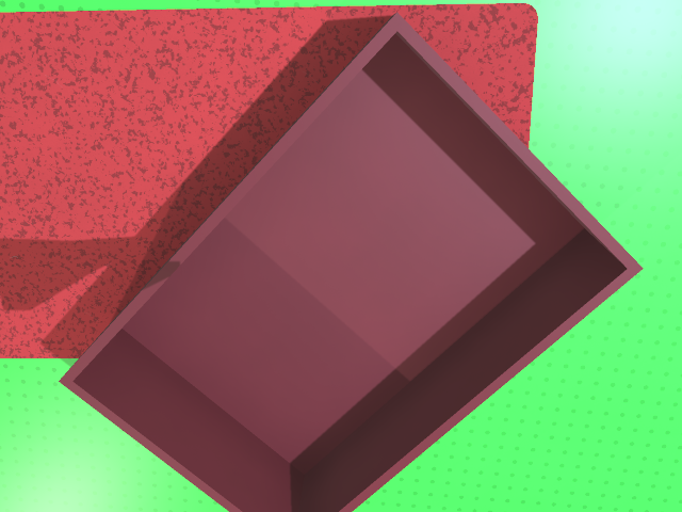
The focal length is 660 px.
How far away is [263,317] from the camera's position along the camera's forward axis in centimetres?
42.6

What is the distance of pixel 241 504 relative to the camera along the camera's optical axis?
0.394 meters

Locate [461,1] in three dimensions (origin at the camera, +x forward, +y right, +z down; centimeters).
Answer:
(36.2, 6.7, -14.0)

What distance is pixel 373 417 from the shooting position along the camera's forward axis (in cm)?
44.2

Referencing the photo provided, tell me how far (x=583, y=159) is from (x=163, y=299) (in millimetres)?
274

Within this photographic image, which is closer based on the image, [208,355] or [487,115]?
[487,115]

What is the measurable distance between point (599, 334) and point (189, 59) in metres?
0.306

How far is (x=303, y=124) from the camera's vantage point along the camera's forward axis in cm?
31.4

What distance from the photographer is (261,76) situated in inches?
14.95

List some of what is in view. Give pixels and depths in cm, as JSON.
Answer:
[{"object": "bin", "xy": [352, 293], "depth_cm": 41.8}]

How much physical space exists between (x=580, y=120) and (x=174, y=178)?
244mm

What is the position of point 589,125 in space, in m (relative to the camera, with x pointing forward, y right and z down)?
(0.380, 0.145, -0.076)

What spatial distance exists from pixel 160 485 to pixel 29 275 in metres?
0.176

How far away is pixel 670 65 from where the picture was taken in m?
0.368

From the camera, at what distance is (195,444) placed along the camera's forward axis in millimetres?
403

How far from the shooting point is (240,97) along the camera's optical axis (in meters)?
0.384
